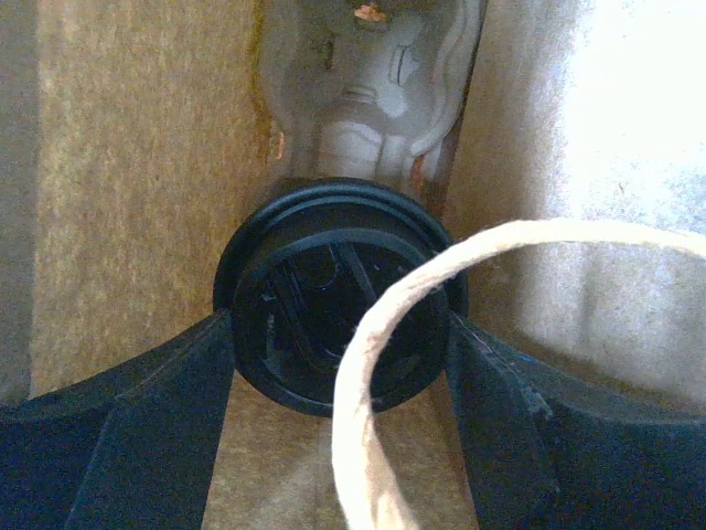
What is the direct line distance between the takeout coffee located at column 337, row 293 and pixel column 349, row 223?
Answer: 2.3 cm
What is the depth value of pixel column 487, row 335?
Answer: 11.9 cm
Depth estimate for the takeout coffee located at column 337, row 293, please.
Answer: 13.7 cm
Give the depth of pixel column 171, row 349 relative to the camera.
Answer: 10.4 cm
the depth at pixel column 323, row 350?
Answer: 13.9 cm
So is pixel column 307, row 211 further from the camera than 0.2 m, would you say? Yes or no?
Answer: no
